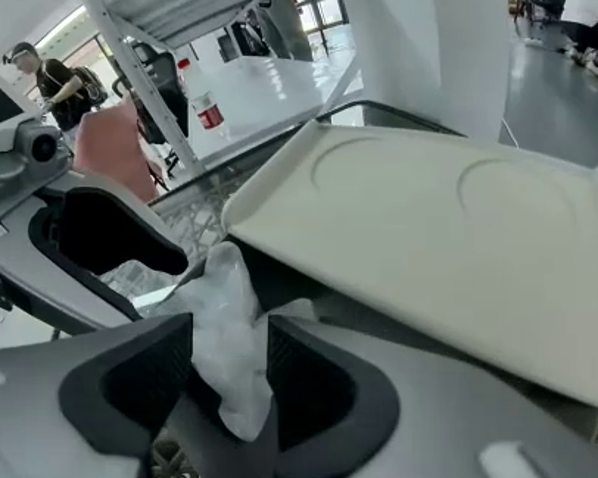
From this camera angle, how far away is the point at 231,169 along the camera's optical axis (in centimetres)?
34.8

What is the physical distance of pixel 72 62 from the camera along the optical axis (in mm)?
2235

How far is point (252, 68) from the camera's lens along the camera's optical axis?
1052mm

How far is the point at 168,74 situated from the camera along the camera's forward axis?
1.195m

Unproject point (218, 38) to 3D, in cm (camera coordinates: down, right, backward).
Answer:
(-389.4, -131.6, -309.4)

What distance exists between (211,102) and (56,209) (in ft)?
1.644

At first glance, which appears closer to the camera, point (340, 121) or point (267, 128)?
point (340, 121)

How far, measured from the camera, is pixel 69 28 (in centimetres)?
166.9

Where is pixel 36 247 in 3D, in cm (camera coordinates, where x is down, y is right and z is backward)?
(1.1, -13.7, -6.7)

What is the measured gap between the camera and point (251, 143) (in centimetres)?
50.5

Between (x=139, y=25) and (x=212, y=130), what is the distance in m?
0.395

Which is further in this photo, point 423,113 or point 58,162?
point 423,113

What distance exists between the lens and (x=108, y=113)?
0.609 meters

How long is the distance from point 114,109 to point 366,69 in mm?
1008

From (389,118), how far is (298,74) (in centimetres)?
61.2

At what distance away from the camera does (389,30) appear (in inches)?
11.07

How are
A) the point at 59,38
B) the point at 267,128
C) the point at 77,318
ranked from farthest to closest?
the point at 59,38
the point at 267,128
the point at 77,318

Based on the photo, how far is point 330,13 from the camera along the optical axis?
2537 millimetres

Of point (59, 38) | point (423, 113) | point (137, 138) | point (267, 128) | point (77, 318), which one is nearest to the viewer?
point (77, 318)

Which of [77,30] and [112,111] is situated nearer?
[112,111]

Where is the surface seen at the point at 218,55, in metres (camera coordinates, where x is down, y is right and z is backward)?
(-3.643, -1.377, -3.300)

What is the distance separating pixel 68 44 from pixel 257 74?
563.8 cm

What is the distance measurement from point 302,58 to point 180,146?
1.656m
